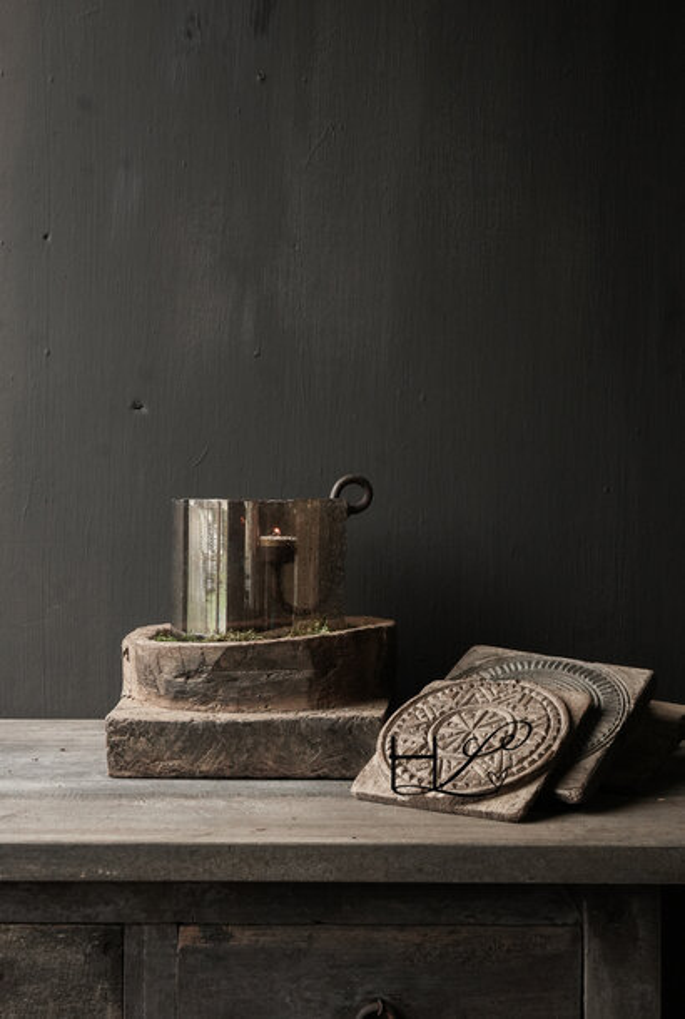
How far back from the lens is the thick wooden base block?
about 4.1 ft
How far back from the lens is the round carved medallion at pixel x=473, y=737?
about 4.0 ft
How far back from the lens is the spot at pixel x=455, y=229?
about 4.9 ft
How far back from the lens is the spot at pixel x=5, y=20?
about 5.0 ft
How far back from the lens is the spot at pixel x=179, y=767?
about 4.1 ft
